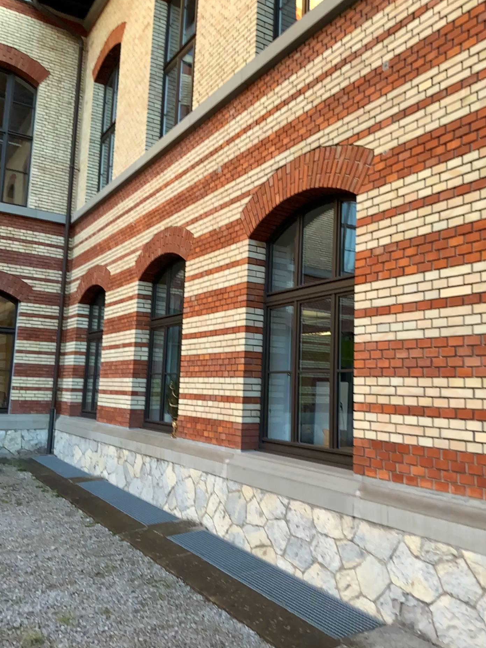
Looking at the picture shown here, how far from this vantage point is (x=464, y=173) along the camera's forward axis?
3886 mm

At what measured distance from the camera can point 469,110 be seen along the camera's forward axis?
3.89m

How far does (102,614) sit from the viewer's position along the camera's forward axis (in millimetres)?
3917

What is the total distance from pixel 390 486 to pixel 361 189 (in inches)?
95.4

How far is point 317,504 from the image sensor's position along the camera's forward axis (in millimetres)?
4626

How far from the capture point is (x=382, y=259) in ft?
14.6

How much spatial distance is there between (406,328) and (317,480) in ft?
5.09

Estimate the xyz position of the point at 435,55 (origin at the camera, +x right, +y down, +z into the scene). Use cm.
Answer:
(145, -203, 419)

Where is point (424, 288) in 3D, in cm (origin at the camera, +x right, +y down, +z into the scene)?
(133, -26, 409)

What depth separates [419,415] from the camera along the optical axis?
13.2 ft

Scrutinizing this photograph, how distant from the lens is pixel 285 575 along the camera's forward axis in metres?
4.68

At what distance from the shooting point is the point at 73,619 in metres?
3.82

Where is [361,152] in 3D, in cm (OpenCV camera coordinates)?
(102, -147, 475)

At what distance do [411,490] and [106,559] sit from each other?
277 centimetres

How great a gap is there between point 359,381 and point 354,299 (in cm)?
68

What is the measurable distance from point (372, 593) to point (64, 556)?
269 cm

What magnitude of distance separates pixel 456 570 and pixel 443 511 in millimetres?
364

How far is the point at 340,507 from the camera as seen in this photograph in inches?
175
